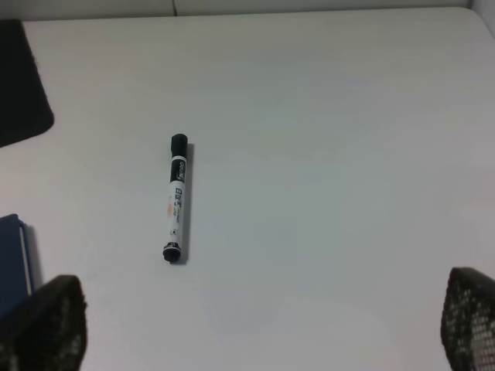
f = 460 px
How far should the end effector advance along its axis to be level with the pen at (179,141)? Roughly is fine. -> About 0.36 m.
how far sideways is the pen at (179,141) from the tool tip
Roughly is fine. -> 0.07 m to the left.
